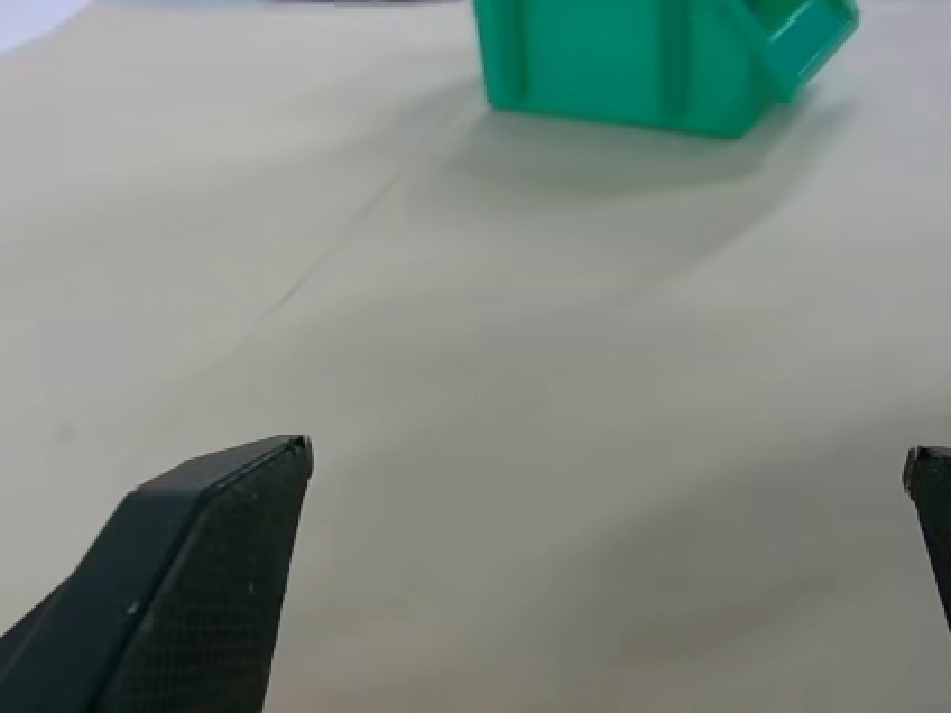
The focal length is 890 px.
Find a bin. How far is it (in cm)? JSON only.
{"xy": [640, 25], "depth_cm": 41.6}
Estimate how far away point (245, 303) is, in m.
0.34
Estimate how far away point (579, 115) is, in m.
0.46
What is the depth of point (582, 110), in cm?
45.3
